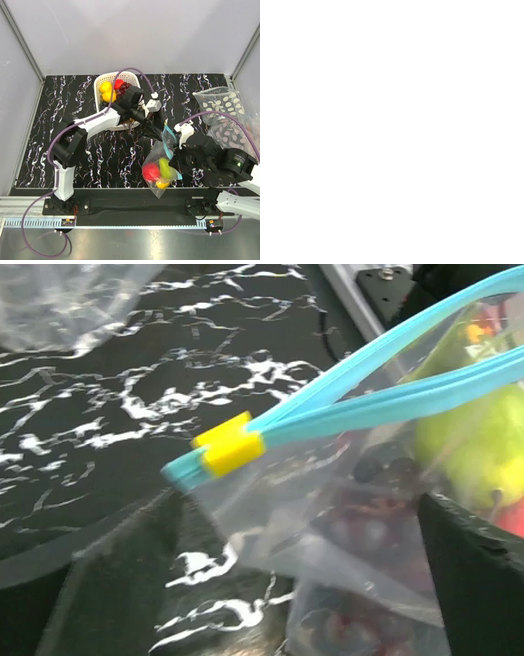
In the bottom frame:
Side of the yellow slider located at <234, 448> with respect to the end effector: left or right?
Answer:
left
